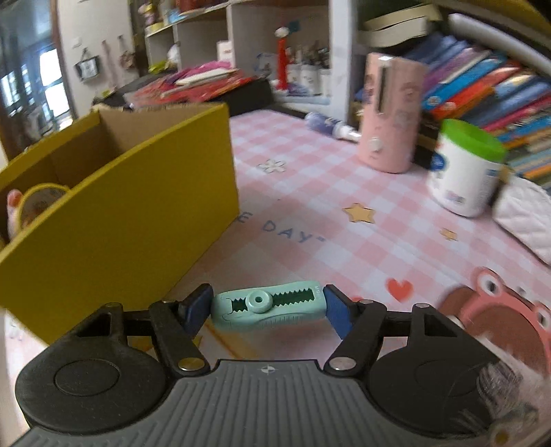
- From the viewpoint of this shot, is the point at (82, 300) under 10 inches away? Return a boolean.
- True
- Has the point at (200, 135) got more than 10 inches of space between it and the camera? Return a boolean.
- False
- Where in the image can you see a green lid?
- (473, 141)
